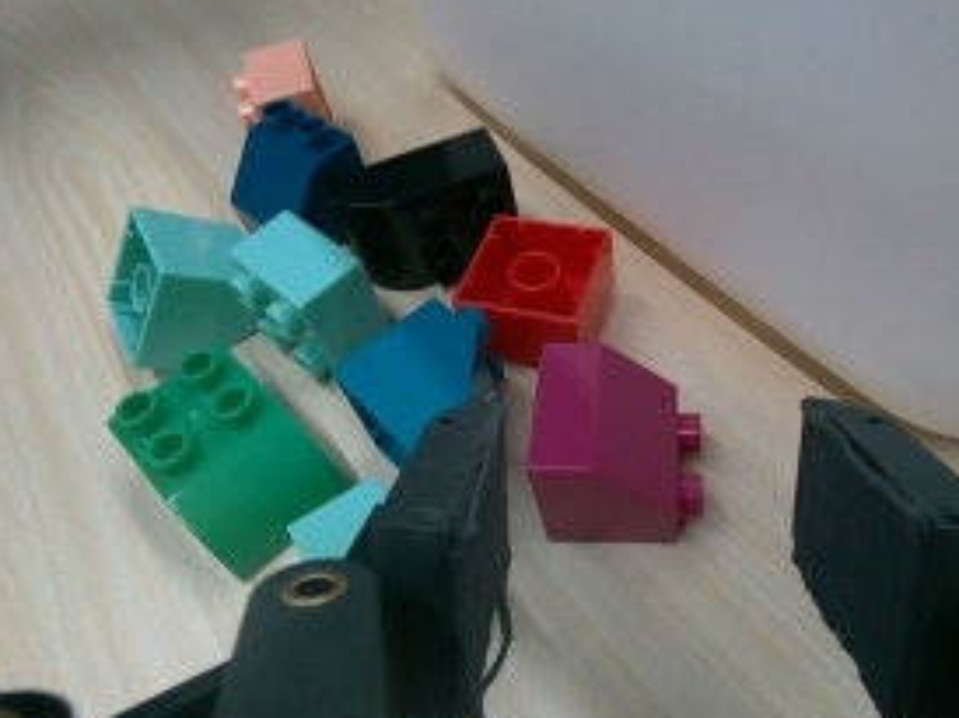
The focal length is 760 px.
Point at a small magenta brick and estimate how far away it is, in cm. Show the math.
Location: (617, 492)
Edges: (616, 351), (616, 541)
Apparent size = 541 - 351 = 190 px
True size ≈ 4.0 cm
Distance from the camera = focal length * true size / apparent size = 760 * 4.0 / 190 = 16.0 cm
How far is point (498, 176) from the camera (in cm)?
19.9
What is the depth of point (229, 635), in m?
0.163
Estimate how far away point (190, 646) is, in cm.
16.3
